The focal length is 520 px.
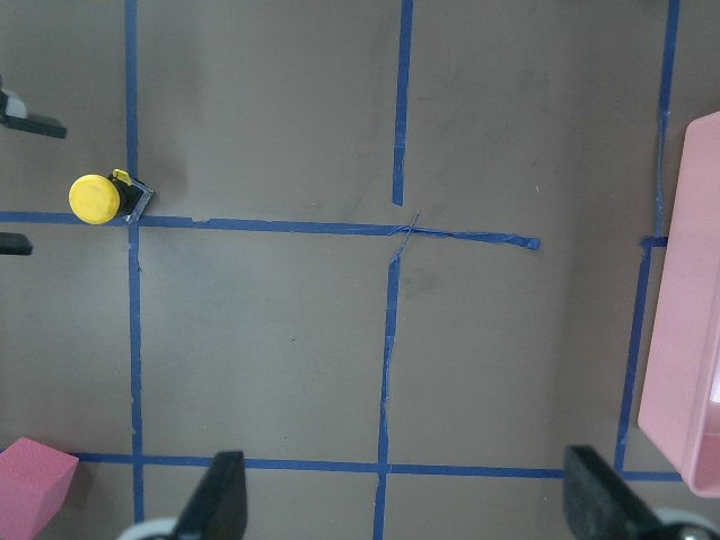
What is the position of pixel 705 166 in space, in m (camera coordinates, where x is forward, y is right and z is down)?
(0.435, 0.288, -0.087)

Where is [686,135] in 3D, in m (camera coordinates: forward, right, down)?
(0.467, 0.293, -0.120)

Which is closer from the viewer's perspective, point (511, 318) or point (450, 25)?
point (450, 25)

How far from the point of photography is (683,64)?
462 mm

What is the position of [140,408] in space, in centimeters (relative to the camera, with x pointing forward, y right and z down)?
(50.9, -21.3, 13.5)

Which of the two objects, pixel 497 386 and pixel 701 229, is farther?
pixel 497 386

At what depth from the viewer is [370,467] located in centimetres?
51.8

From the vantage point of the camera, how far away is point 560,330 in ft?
1.632

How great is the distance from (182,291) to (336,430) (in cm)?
19.9

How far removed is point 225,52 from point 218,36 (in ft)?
0.047

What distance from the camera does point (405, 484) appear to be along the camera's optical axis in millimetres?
520

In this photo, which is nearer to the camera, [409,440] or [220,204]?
[220,204]

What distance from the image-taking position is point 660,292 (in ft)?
1.608

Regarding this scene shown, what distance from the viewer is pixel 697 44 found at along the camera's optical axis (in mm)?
459

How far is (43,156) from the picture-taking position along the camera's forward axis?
0.473 m

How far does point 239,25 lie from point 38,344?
352 mm

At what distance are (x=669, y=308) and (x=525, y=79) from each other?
24.4 centimetres

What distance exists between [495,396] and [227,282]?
279mm

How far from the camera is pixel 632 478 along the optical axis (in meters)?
0.520

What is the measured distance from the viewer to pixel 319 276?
48.9 cm
